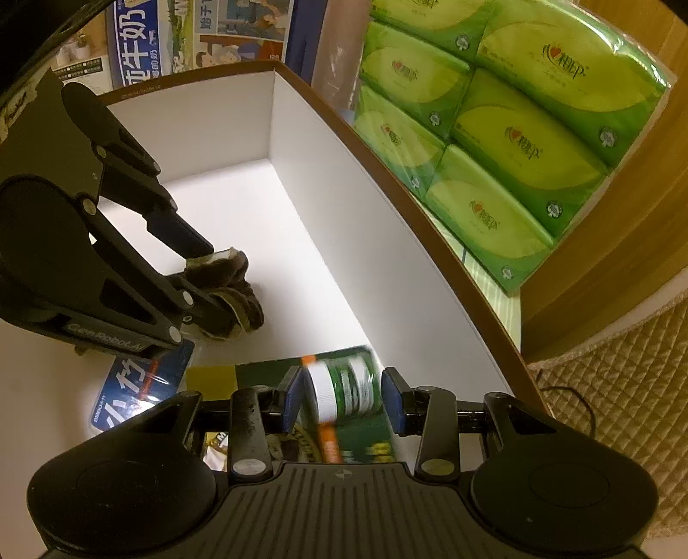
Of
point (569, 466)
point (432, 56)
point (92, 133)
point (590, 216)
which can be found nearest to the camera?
point (569, 466)

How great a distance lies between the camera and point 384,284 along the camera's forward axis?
19.1 cm

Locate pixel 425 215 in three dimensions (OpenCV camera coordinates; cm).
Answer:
(4.0, -3.9, 14.7)

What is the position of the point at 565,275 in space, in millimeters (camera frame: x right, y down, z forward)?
(451, -43, 535)

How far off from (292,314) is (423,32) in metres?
0.266

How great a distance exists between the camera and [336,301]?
0.249m

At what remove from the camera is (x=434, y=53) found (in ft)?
0.680

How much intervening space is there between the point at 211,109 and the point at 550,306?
718 mm

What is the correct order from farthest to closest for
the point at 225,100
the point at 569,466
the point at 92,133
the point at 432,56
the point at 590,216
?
the point at 590,216 > the point at 225,100 > the point at 432,56 > the point at 92,133 > the point at 569,466

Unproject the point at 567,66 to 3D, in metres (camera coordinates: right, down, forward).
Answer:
(0.147, -0.151, 0.128)

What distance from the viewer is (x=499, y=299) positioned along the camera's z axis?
0.282 metres

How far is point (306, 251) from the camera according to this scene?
267 millimetres

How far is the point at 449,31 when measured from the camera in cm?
18.1

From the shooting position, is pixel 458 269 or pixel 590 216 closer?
pixel 458 269

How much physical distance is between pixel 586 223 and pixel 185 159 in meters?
0.599

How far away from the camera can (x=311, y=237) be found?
0.899 ft

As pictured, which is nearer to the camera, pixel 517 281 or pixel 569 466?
pixel 569 466

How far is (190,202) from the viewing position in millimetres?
271

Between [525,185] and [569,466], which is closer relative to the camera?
[569,466]

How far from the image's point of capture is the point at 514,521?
0.125 ft

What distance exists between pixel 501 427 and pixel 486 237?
242 mm

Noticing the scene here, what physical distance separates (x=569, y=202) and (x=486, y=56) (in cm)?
12.7

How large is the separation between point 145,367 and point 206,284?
6.5 cm
